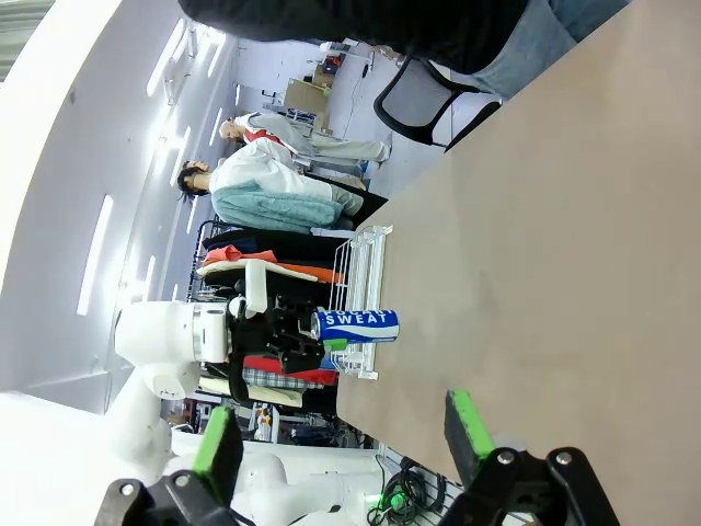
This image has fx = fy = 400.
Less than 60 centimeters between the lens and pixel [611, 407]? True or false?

true

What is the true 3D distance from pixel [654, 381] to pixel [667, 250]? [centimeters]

~11.9 centimeters

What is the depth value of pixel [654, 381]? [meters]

~0.273 meters

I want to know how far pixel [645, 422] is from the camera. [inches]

~10.7 inches

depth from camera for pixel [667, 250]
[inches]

~10.9 inches

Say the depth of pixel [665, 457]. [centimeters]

~23.7 centimeters

